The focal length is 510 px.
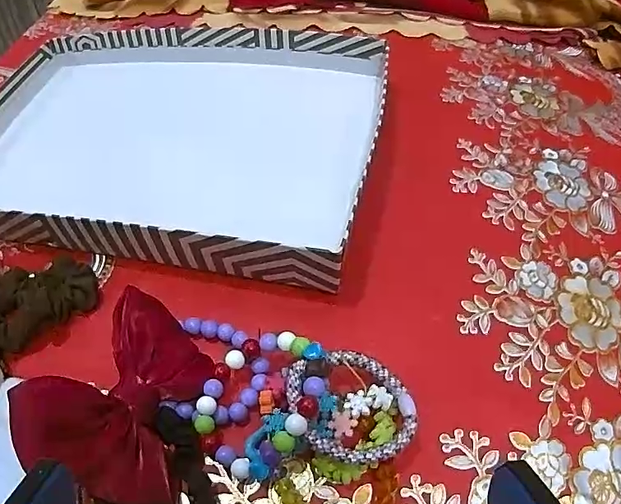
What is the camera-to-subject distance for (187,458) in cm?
21.4

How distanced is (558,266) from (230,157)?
0.754ft

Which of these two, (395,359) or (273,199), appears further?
(273,199)

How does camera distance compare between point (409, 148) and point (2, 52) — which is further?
point (2, 52)

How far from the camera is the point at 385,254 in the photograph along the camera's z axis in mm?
298

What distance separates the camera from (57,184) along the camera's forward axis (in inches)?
13.44

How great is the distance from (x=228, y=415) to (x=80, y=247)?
5.82 inches

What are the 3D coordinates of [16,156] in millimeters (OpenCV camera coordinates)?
(-243, -88, 370)

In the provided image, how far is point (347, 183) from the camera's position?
0.329 m

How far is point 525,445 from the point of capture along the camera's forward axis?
223mm

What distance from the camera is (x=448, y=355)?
0.256 meters

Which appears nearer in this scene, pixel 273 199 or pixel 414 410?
pixel 414 410

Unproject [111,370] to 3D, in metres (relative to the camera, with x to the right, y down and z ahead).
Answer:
(-0.106, 0.062, 0.250)

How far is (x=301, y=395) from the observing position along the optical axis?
0.727 ft

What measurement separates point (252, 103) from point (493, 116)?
0.635 ft

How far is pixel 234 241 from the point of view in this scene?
0.255m

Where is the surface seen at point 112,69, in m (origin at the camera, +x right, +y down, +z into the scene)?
(-0.185, -0.181, 0.439)

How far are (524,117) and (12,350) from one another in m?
0.410

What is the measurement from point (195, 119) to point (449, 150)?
19.2 centimetres

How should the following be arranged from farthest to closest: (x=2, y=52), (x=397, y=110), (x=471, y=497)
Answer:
(x=2, y=52) → (x=397, y=110) → (x=471, y=497)

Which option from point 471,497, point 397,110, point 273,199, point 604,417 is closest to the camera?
point 471,497

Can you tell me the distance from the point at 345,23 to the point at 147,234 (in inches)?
13.15

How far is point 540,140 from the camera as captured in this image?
14.55 inches
